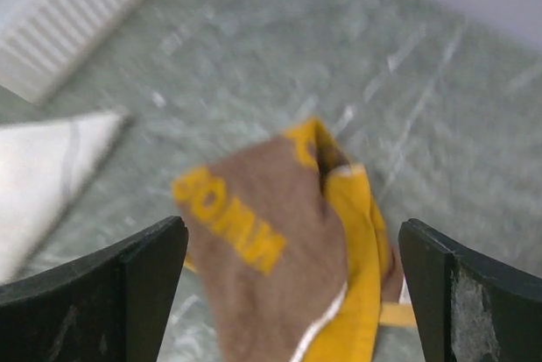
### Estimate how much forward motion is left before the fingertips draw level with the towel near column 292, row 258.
About 62 mm along the axis.

